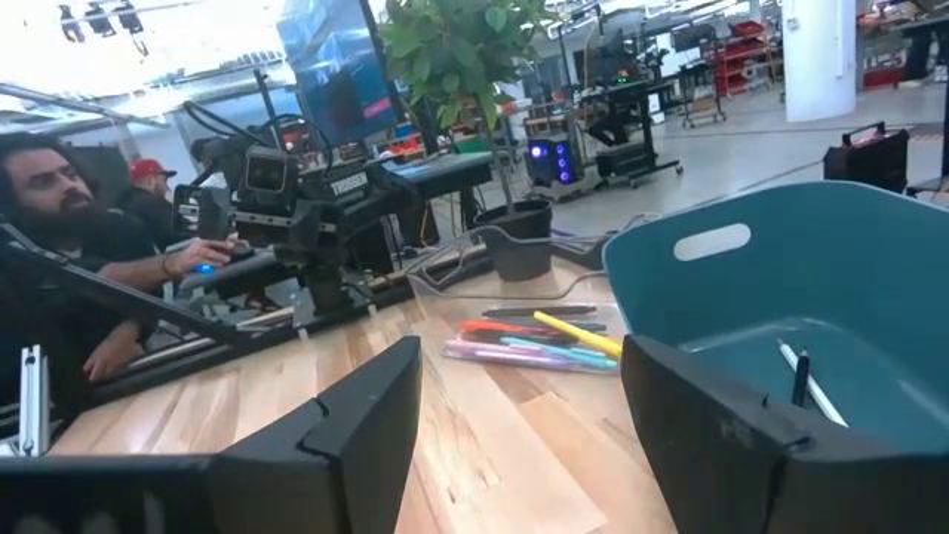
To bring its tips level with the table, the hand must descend 8 inches.
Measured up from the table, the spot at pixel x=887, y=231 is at 5 inches.
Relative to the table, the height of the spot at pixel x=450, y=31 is 14 inches.
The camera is 10 inches above the table.
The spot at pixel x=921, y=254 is 4 inches above the table.
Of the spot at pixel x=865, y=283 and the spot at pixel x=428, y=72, the spot at pixel x=865, y=283 is lower.
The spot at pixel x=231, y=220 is 8 inches above the table.
